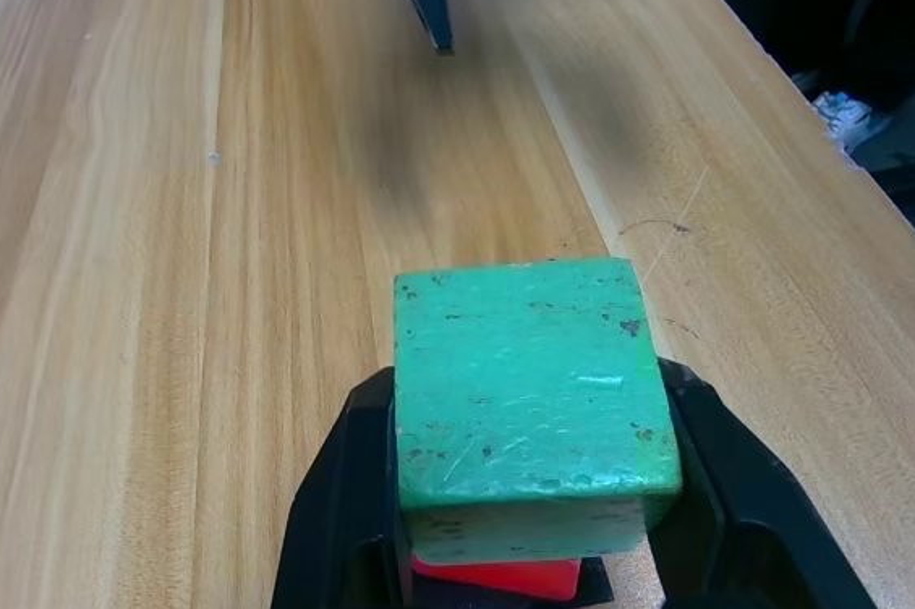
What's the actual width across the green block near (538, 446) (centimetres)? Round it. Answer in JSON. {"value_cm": 4}
